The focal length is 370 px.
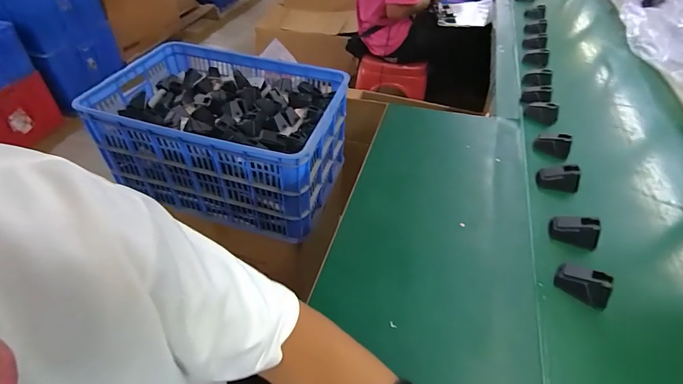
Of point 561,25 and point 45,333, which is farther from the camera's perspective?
point 561,25

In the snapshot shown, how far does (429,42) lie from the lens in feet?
5.129

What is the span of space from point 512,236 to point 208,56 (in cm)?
99.6

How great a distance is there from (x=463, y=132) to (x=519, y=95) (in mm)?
269

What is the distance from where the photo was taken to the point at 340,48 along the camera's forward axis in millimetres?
2117

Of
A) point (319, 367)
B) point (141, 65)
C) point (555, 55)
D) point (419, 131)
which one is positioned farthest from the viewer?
point (555, 55)

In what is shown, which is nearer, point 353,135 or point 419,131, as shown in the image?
point 419,131

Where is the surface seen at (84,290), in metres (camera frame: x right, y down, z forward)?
(-0.144, 0.055, 0.206)

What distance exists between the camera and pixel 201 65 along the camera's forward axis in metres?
1.152

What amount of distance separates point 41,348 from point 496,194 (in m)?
0.639

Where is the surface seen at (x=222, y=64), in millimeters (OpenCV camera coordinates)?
(-374, -401, 1155)

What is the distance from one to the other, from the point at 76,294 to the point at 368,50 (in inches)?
62.31

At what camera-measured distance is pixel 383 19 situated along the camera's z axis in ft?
4.807

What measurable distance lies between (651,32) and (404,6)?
0.786 metres

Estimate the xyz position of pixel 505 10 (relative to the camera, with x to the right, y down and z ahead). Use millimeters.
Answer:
(637, -708, 1430)

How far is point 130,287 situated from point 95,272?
2.3 centimetres

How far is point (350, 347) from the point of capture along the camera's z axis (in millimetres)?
369

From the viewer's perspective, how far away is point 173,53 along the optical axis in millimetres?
1150

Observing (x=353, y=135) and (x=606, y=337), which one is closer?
(x=606, y=337)

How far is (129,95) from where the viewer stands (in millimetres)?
1017

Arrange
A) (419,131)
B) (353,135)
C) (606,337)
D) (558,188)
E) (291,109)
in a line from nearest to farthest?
1. (606,337)
2. (558,188)
3. (419,131)
4. (291,109)
5. (353,135)

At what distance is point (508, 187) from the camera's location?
666mm

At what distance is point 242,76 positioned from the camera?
107.7cm
